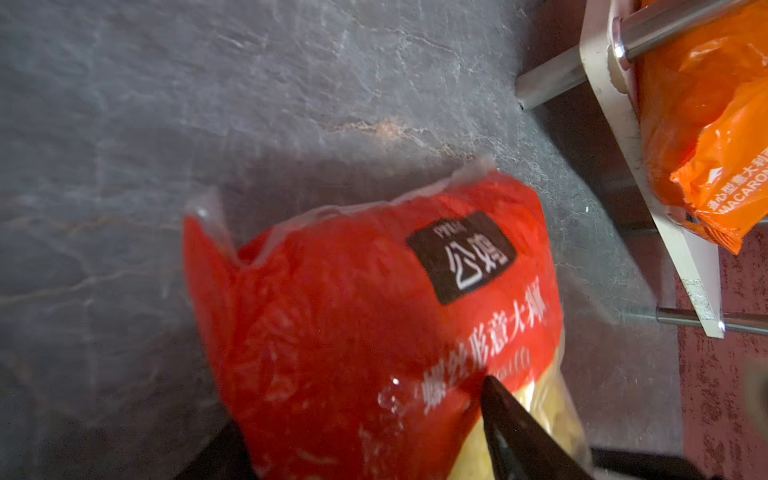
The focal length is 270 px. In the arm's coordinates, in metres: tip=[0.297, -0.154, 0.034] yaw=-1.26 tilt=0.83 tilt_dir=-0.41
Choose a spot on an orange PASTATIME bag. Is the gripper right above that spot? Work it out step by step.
Orange PASTATIME bag: at (702, 75)
Where the gripper would land: (379, 394)
Offset right in the image ≈ 0.156 m
Offset up in the image ≈ 0.136 m
Image right, in the arm's axes = (cos(yaw), sin(yaw)) = (cos(-1.26), sin(-1.26)) = (0.306, -0.952)
Image up, in the arm's axes = (-sin(yaw), cos(yaw)) = (0.952, 0.306)
Move = offset right × image right + offset up × image up = 0.156 × (0.306, -0.952) + 0.136 × (0.952, 0.306) = (0.177, -0.107) m
Target = tip + move = (0.297, -0.154) + (0.177, -0.107) = (0.474, -0.261) m
Length of the move = √(0.177² + (-0.107)²) = 0.207 m
Lined up (within 0.02 m)? 0.207 ≥ 0.02, so no
